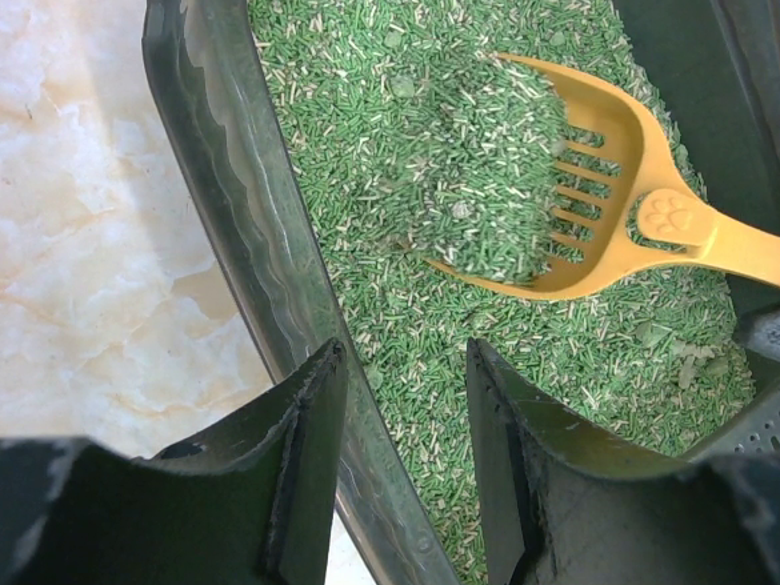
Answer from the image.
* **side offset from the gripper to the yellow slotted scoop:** Right: 4.6 inches
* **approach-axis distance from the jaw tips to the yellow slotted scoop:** 2.4 inches
